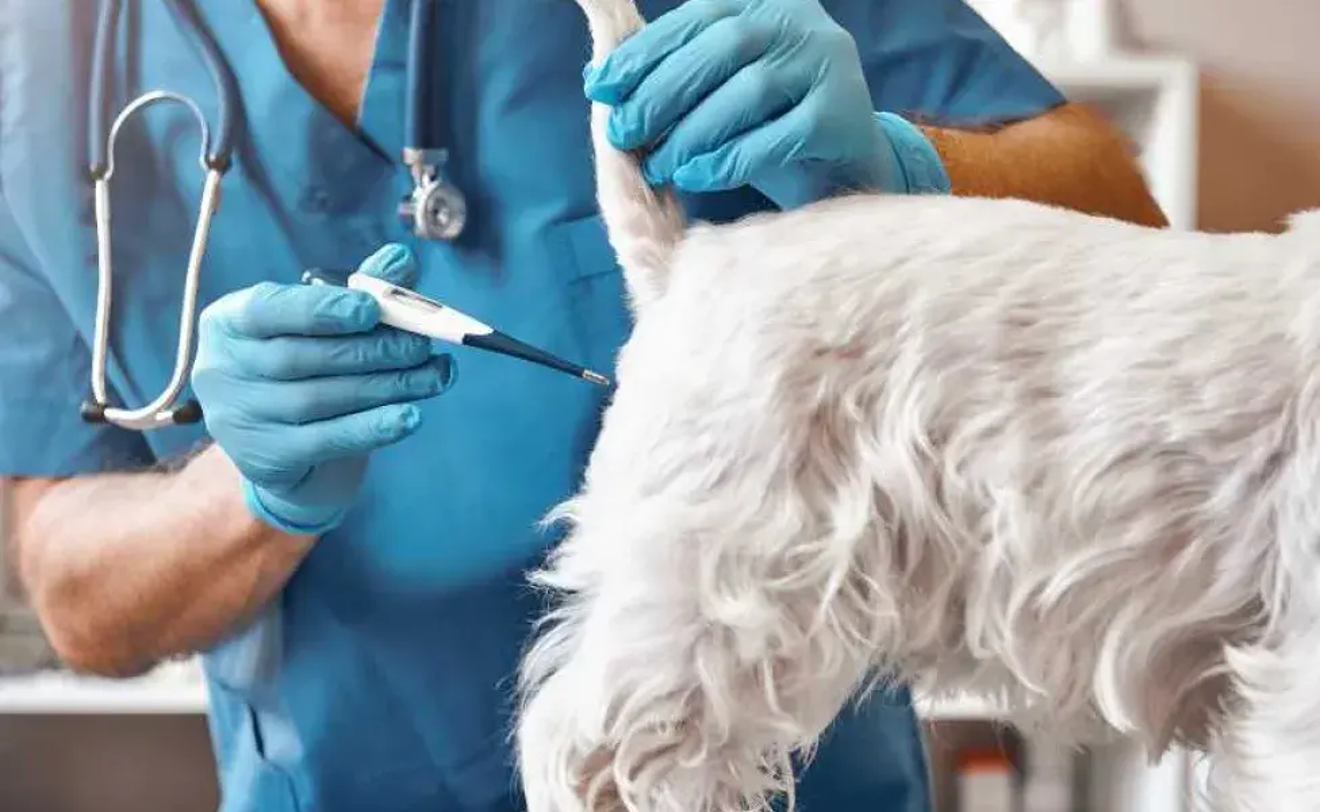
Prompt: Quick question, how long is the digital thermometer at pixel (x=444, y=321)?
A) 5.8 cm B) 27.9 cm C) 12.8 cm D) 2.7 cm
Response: C

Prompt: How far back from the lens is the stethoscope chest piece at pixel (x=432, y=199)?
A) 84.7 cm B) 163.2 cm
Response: A

